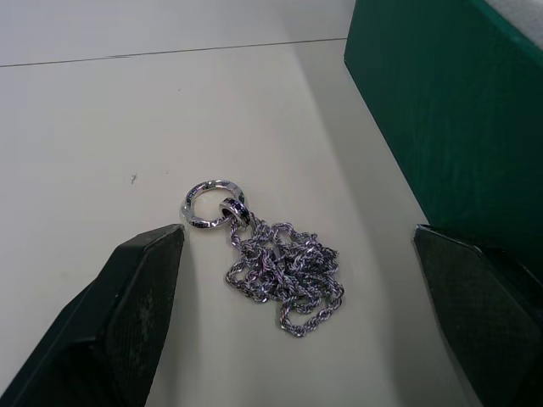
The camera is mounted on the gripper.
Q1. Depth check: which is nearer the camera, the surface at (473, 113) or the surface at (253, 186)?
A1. the surface at (473, 113)

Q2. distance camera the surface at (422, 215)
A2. roughly 109 millimeters

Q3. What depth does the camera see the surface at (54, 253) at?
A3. roughly 96 millimeters

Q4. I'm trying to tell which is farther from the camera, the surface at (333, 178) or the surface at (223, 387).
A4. the surface at (333, 178)

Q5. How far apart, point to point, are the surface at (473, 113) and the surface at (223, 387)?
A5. roughly 90 millimeters

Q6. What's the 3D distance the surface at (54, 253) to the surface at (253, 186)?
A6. roughly 63 millimeters

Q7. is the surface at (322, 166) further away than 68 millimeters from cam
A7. yes

